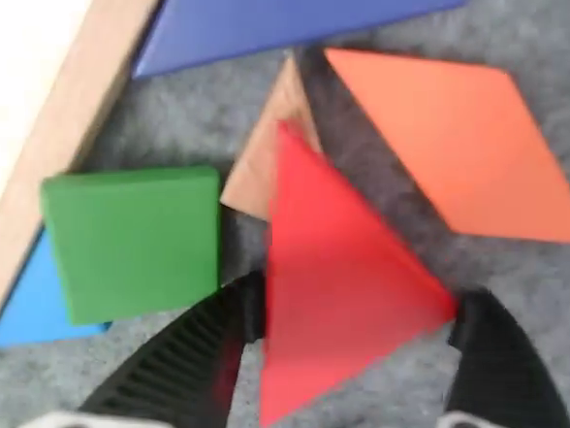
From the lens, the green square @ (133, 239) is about 3.9 in away.
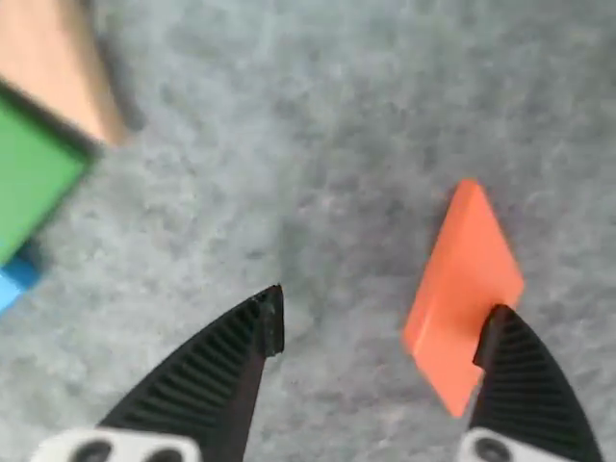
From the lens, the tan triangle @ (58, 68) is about 3.8 in away.
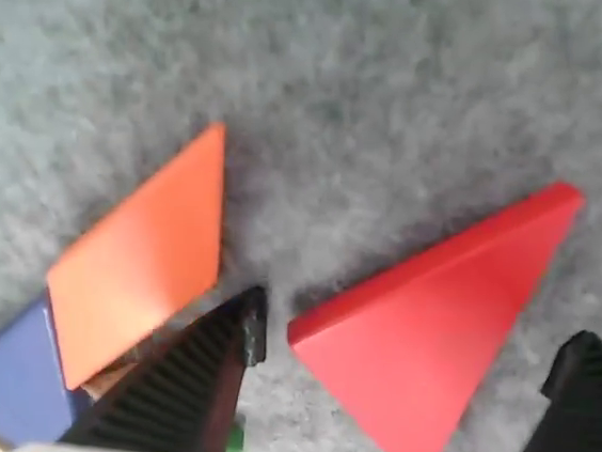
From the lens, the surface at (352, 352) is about 4.4 in away.
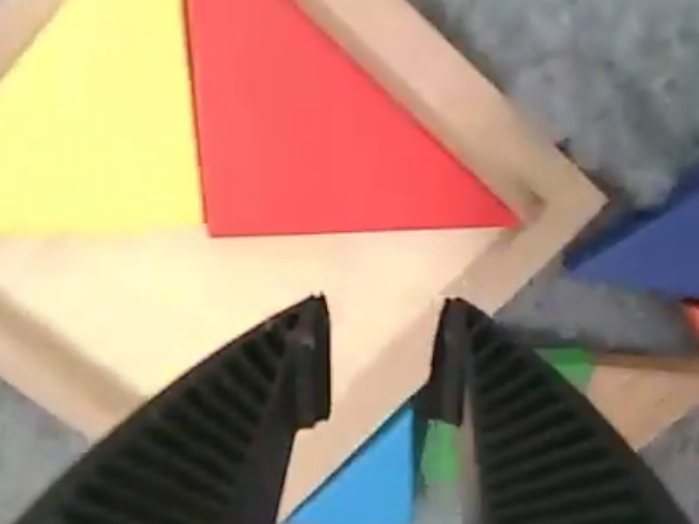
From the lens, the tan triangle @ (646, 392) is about 7.9 in away.
